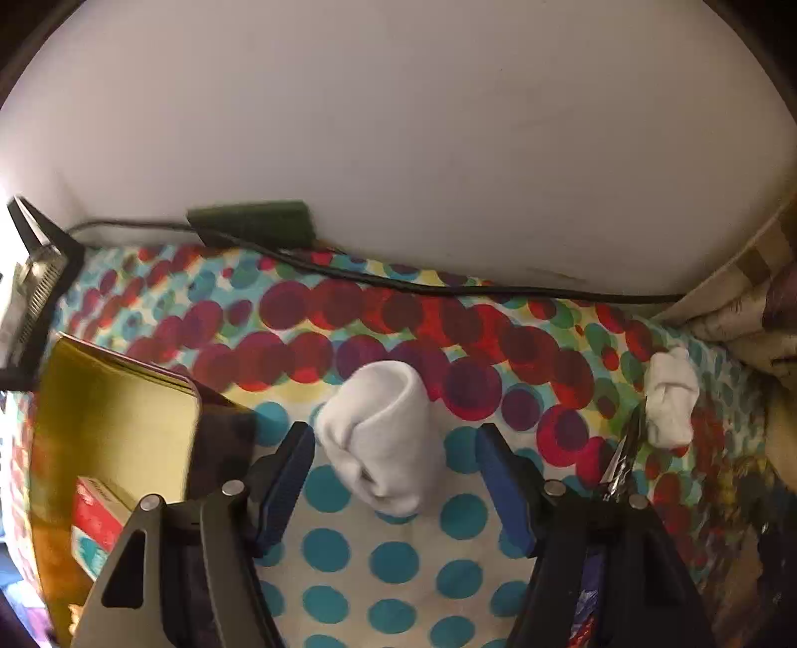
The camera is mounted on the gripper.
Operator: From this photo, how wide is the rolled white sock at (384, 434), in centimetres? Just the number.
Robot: 4.0
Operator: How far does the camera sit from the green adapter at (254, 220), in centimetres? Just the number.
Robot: 17.3
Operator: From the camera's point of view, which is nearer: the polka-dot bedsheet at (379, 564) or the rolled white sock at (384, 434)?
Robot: rolled white sock
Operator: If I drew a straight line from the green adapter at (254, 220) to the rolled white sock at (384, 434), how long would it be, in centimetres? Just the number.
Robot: 15.9
